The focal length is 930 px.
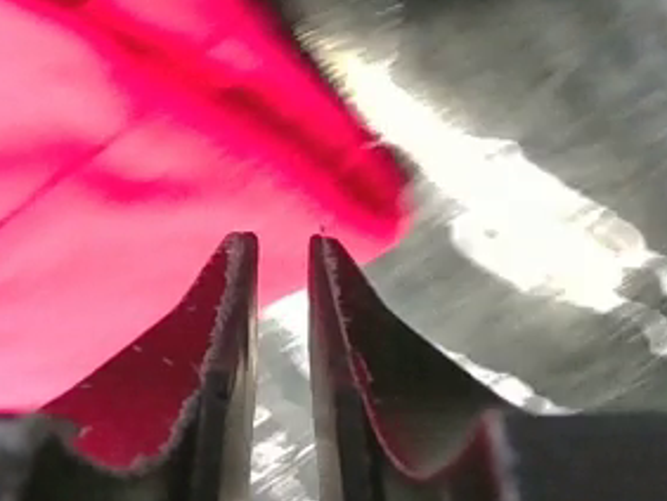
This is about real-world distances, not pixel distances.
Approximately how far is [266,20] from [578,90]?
63 millimetres

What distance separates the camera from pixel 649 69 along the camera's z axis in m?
0.172

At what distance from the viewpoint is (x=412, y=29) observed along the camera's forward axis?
6.96 inches

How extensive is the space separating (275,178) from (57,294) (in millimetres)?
67

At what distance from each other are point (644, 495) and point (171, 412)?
5.4 cm

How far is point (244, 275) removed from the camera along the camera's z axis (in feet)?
0.421

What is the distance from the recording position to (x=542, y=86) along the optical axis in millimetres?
178

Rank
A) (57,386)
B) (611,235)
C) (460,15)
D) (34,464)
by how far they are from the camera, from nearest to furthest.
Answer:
(34,464) < (460,15) < (611,235) < (57,386)

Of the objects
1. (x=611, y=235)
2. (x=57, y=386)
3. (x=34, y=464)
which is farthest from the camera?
(x=57, y=386)

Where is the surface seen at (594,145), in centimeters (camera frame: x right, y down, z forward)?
(5.1, -2.1, 18.3)

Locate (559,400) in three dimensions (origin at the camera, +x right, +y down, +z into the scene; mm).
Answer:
(53, 35, 225)

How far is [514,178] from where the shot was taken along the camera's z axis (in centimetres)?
19.2

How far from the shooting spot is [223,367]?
0.310 feet

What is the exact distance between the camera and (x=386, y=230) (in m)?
0.203

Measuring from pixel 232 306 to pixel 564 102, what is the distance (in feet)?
0.308

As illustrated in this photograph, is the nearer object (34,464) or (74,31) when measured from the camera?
(34,464)

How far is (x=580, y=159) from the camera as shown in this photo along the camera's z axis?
18.6 centimetres

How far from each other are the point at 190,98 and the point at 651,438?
0.157 m

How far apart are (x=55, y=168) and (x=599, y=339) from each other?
0.413 feet

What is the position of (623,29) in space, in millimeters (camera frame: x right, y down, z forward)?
(53, -40, 168)

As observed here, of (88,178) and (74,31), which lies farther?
(88,178)

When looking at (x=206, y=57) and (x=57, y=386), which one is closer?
(x=206, y=57)

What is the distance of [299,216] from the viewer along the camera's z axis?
0.657 feet
